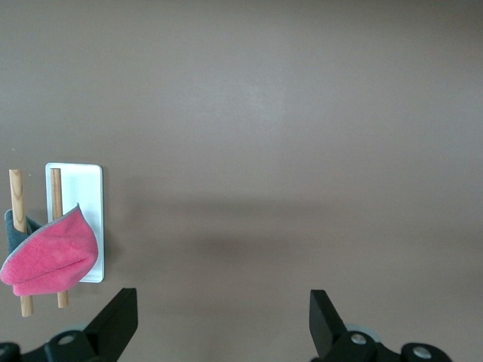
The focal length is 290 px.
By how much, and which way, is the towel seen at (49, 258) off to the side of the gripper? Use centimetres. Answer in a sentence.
The left/right gap between the gripper fingers and the towel seen at (49, 258) measures 29.2 centimetres to the left.
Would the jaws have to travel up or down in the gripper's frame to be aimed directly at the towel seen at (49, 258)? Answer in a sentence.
In the gripper's frame, the vertical direction toward the towel seen at (49, 258) is down.
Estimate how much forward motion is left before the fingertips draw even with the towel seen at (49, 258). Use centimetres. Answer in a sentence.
The along-axis distance from the fingertips to the towel seen at (49, 258) works out to 28.0 centimetres.
